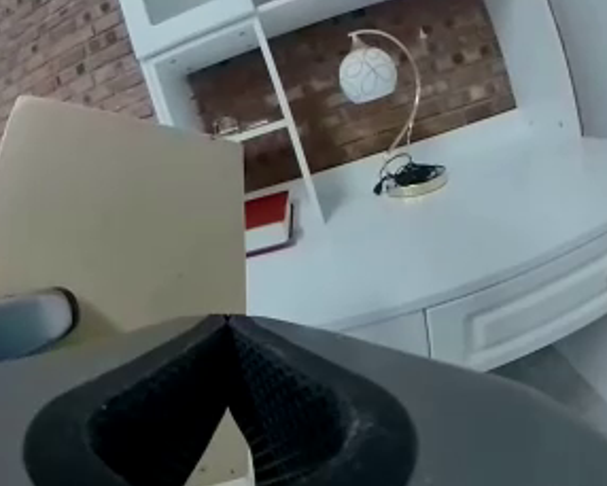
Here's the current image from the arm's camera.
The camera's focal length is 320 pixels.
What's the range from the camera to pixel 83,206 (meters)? Roughly 0.139m from the viewpoint.
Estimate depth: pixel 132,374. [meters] It's 0.072m away.
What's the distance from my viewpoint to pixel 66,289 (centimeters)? Estimated at 12.9cm.
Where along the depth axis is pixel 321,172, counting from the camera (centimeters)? Its depth is about 95.8cm.
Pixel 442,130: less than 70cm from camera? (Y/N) N
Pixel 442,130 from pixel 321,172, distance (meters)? Somewhere around 0.416m.
